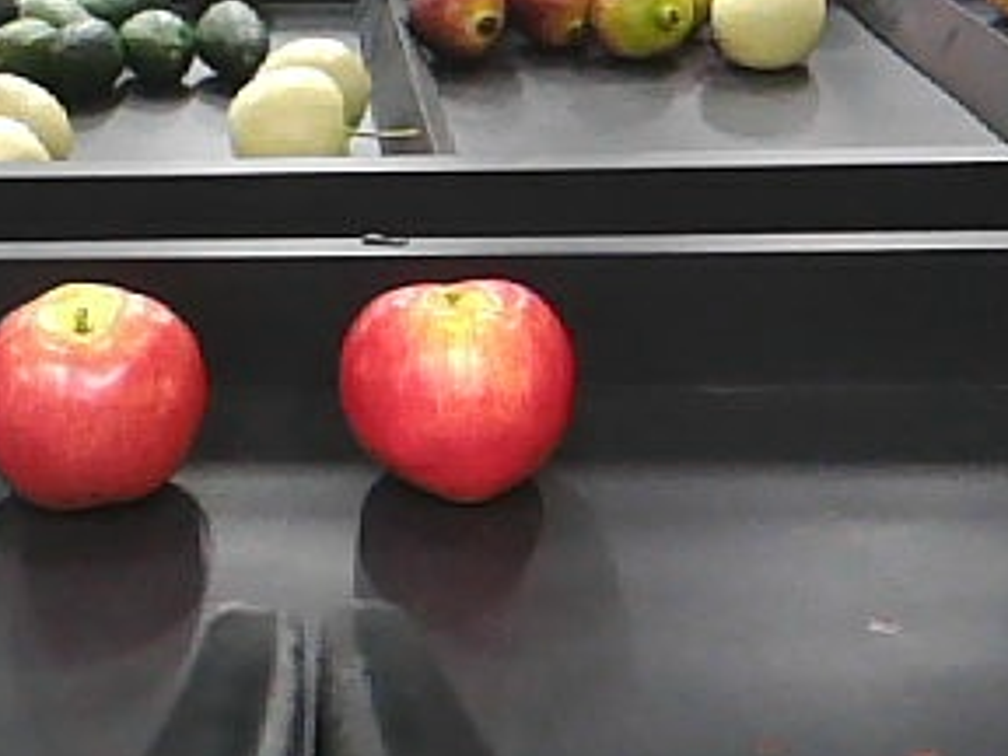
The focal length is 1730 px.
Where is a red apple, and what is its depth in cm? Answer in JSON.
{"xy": [85, 393], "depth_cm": 69.3}
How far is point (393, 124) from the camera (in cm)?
115.6
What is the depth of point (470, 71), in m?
1.366
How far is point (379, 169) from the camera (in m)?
0.914
